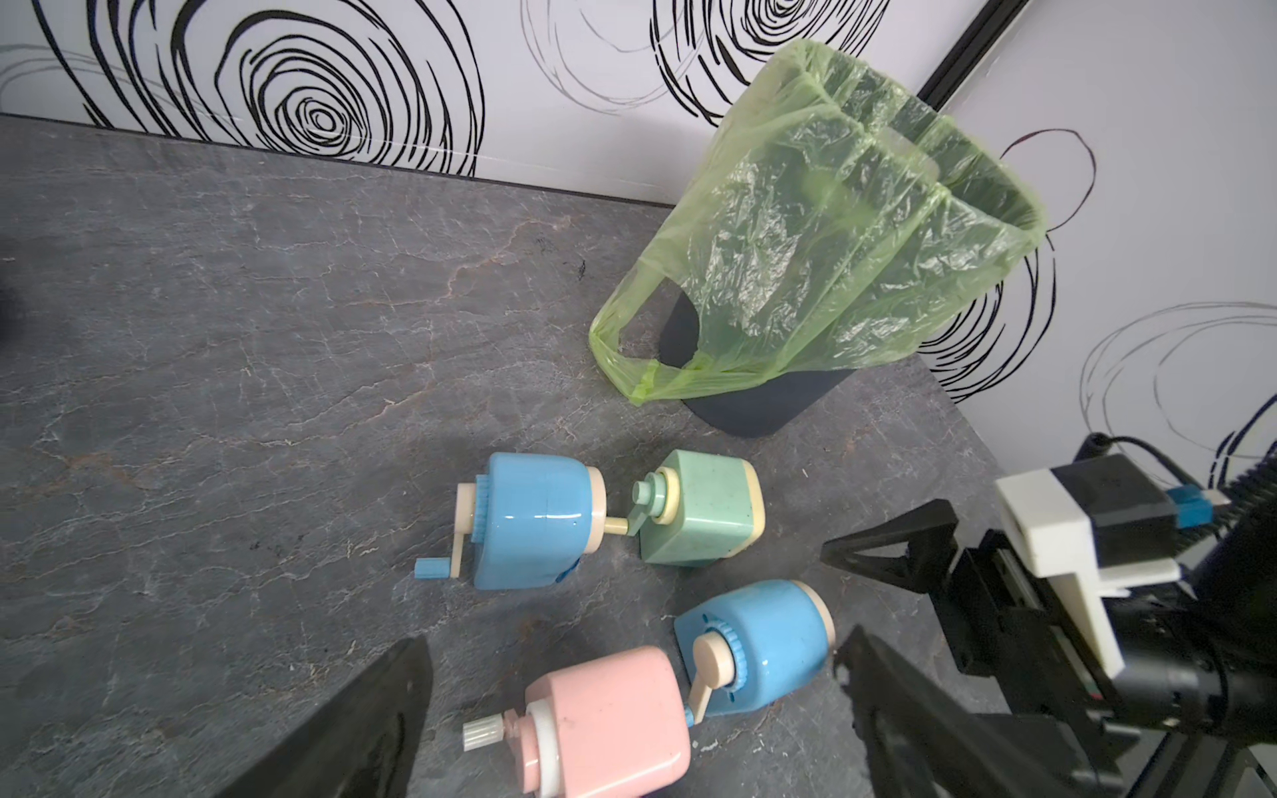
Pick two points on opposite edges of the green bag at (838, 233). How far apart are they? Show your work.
Actual span ≈ 28.1 cm
Edges: (713, 394), (934, 112)
Span in the image = √((934 − 713)² + (394 − 112)²) = 358 px
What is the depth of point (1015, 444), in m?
0.619
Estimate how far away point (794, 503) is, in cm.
41.6
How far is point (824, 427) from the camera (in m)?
0.490
